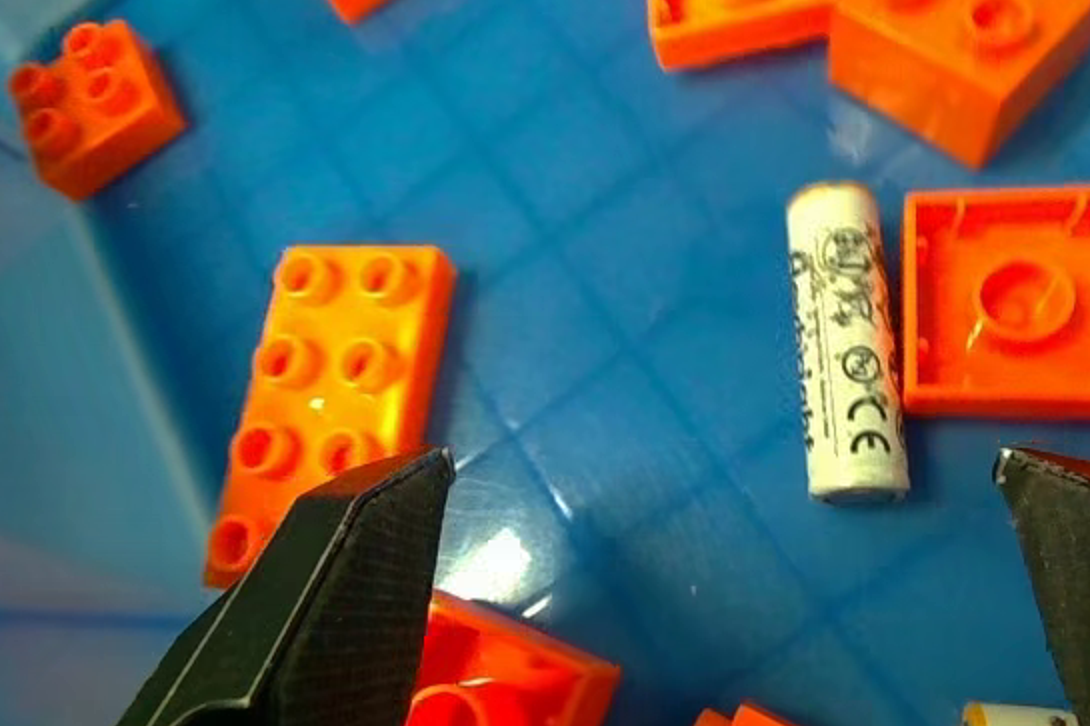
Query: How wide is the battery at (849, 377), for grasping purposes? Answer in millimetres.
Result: 14 millimeters.
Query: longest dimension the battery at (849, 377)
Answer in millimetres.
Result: 52 millimeters.
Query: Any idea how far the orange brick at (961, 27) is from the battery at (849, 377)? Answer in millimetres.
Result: 61 millimeters.
